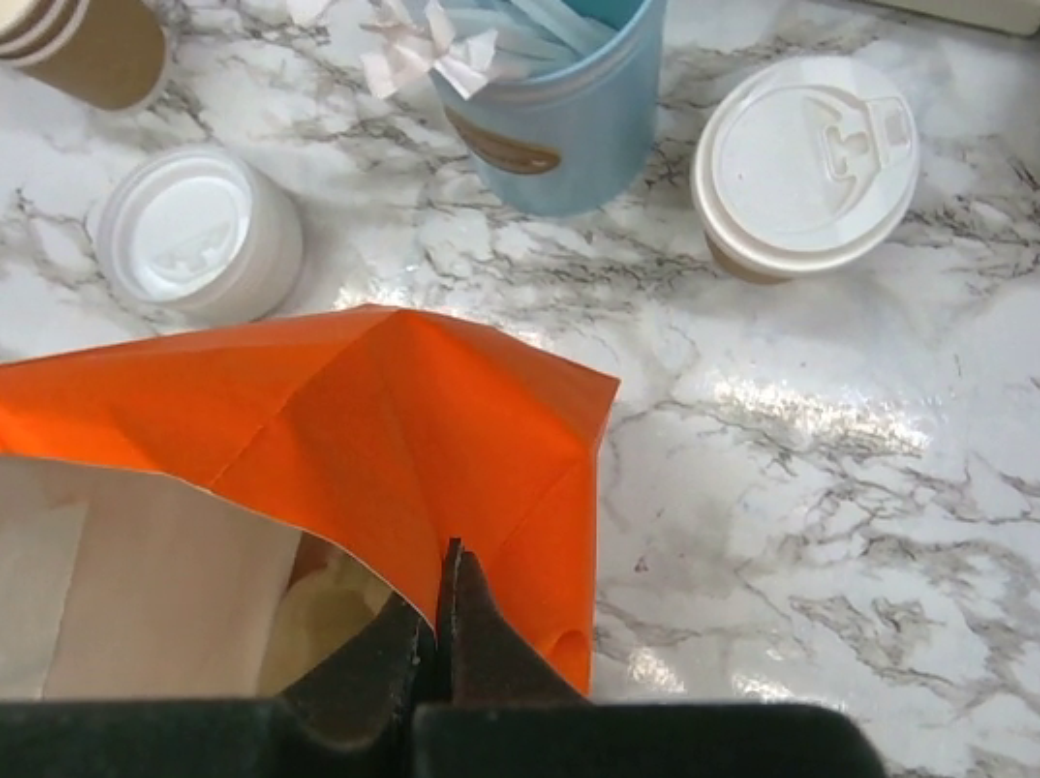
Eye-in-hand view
Confirm or deny: the white lid at [806, 165] is wider than 2 in. Write 1 for yes and 0 for no.
1
From this vantage point, how far off is the blue cup in inches? Leave out the unit.
12.6
Please report the distance between the lens and the white lid at [806, 165]. (Unit: inches) Leave out the unit.
12.1
